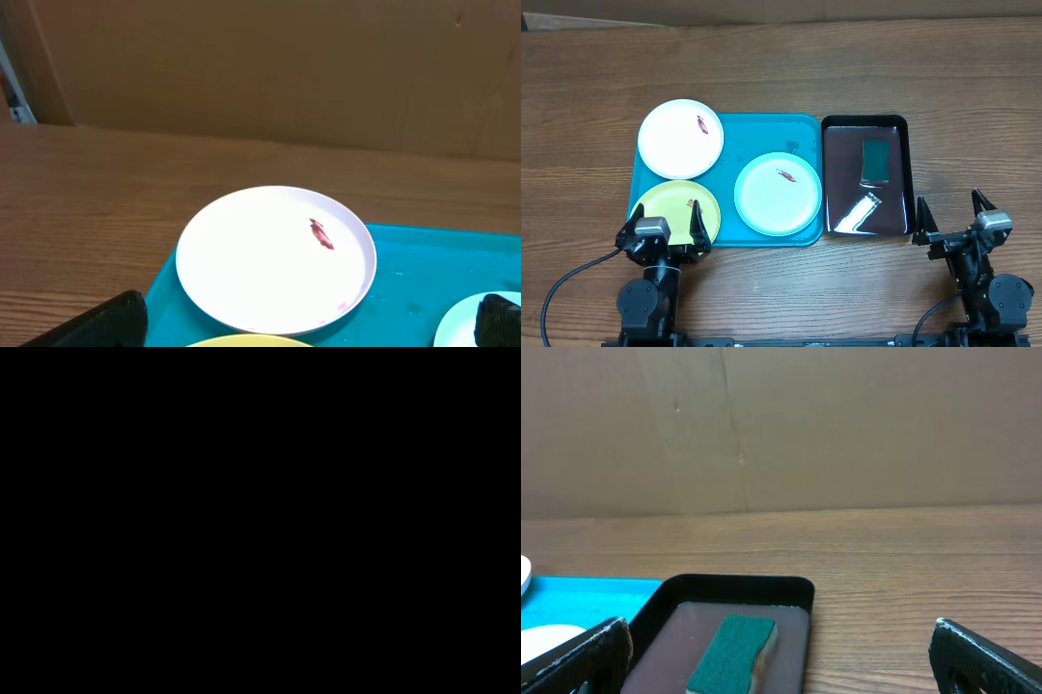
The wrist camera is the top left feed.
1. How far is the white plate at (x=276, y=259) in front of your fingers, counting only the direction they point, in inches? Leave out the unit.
8.0
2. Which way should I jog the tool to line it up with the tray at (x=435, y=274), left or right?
right
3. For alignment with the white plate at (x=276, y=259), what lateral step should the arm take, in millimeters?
left by 35
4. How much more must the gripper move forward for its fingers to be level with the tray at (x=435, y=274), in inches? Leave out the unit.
7.8
